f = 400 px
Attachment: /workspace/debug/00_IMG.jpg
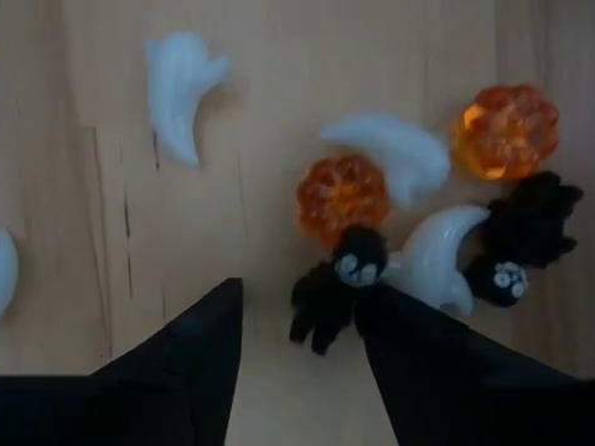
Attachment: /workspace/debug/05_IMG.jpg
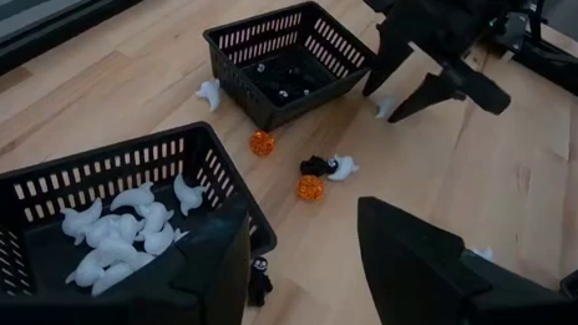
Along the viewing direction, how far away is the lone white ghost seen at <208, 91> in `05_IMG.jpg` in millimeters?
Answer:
394 mm
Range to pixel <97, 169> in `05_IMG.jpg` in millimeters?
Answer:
274 mm
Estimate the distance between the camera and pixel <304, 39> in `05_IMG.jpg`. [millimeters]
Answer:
472 mm
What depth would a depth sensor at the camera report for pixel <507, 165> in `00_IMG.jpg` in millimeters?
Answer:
102 mm
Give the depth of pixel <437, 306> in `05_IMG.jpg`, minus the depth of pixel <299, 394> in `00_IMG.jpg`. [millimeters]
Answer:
-40 mm
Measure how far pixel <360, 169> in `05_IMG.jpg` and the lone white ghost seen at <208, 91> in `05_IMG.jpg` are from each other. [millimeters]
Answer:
168 mm
